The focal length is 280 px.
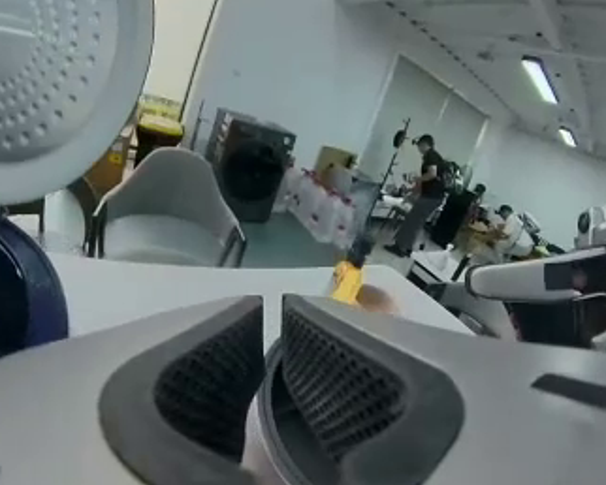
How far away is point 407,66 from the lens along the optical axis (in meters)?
3.740

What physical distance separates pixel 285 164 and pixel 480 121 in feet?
17.794

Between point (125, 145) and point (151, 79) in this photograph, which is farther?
point (151, 79)

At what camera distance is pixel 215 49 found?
7.771 ft

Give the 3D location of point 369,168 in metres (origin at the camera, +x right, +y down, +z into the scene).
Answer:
(1.090, -1.154, 4.462)

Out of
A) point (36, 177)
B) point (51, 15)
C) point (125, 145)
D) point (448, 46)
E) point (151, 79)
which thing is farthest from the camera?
point (448, 46)

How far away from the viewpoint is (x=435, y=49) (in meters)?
3.721

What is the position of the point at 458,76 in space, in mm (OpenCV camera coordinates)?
(2909, -2805, 4284)

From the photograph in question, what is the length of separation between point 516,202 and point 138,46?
24.452 feet

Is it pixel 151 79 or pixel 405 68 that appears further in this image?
pixel 405 68

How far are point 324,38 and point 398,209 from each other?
3.121 m

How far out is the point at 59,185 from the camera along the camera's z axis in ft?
0.588

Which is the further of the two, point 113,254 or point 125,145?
point 125,145

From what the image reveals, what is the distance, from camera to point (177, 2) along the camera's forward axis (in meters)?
2.108

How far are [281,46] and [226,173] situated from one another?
1704 mm

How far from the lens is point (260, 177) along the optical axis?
2.428 metres

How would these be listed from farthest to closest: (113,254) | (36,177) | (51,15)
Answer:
1. (113,254)
2. (36,177)
3. (51,15)

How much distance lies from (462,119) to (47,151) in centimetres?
645.0

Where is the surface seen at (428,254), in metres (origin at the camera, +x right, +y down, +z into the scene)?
(0.893, 0.113, 2.046)

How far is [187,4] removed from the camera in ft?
7.096

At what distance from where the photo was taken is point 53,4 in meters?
0.116

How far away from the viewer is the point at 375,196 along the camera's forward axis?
392.4 centimetres

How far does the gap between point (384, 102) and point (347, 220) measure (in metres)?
2.053
